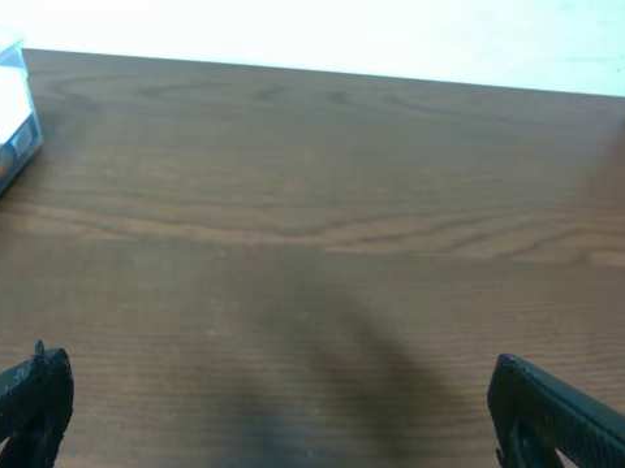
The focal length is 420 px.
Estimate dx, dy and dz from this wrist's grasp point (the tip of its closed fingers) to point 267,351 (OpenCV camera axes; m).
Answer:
(-0.020, 0.038, 0.164)

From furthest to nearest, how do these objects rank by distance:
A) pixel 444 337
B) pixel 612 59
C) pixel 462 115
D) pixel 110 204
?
pixel 612 59 → pixel 462 115 → pixel 110 204 → pixel 444 337

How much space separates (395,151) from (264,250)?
20.6 cm

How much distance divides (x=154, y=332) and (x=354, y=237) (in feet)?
0.559

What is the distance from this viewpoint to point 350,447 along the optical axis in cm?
22.6

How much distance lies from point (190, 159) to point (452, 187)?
0.253 metres

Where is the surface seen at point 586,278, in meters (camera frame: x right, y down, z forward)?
(0.215, 0.035, 0.348)

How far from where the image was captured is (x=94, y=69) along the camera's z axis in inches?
19.92

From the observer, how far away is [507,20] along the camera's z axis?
56.8cm

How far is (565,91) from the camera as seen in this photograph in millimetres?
638

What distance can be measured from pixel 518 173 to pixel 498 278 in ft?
0.553

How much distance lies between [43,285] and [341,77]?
45.3 cm

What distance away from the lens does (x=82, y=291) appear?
0.270m

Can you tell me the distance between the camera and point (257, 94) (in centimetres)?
51.1

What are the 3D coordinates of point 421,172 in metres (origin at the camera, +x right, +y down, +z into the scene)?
(0.107, -0.062, 0.430)

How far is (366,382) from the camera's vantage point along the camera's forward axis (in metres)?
0.254

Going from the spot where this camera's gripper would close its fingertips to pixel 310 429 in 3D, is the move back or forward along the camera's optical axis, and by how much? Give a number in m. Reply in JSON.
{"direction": "forward", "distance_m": 0.134}

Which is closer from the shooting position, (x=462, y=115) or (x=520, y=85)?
(x=462, y=115)

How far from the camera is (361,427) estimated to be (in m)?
0.235

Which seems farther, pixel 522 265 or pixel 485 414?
pixel 522 265

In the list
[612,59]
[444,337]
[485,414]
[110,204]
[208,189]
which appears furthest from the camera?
[612,59]

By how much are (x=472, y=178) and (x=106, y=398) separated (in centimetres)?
37.3

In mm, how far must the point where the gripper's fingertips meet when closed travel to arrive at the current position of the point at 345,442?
155

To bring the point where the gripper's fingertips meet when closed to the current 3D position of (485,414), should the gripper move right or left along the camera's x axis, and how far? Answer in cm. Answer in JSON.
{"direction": "right", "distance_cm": 10.7}

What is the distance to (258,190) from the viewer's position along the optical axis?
374mm

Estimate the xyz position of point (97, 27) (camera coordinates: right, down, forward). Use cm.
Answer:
(-28.2, -27.0, 52.7)
